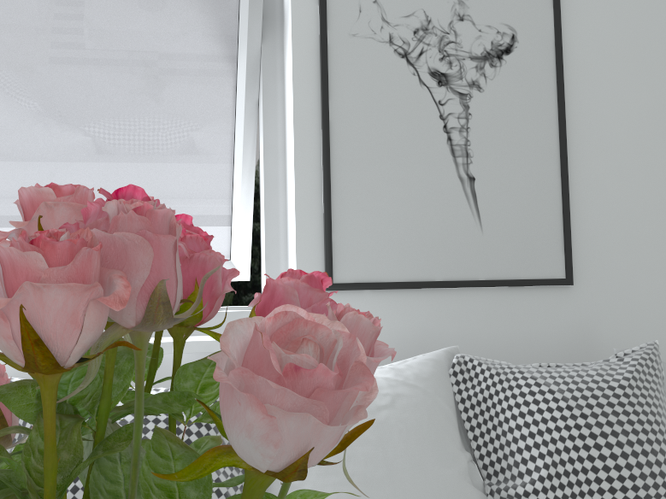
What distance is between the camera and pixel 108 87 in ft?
7.12

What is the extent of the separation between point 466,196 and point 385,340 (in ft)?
1.52

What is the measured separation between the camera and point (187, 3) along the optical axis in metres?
2.11

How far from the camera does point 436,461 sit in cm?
153

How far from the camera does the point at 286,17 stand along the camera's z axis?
2127 millimetres

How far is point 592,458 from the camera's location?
1.55m

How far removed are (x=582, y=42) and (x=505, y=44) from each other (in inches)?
9.9

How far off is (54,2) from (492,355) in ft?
5.09

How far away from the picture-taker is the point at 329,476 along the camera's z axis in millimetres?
1477

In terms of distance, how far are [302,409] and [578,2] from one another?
2.27 m

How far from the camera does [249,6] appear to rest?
6.95 feet

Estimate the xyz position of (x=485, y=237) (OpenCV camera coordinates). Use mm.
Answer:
(426, -35, 2138)

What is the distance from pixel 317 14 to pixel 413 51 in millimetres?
287

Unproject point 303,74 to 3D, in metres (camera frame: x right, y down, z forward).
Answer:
(-0.08, -0.48, 2.06)

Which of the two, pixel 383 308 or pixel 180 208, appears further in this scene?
pixel 180 208

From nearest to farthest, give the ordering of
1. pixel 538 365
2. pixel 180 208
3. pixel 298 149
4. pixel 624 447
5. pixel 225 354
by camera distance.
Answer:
pixel 225 354 → pixel 624 447 → pixel 538 365 → pixel 298 149 → pixel 180 208

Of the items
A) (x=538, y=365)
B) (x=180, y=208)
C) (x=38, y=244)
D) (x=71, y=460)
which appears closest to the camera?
(x=38, y=244)

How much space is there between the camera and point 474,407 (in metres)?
1.68

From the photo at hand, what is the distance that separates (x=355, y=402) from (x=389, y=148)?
185 cm

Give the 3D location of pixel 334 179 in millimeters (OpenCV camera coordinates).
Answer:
(4, -189, 2052)

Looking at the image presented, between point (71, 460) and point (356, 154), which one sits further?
point (356, 154)

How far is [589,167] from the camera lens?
2.23 metres

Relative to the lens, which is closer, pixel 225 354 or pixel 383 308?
pixel 225 354
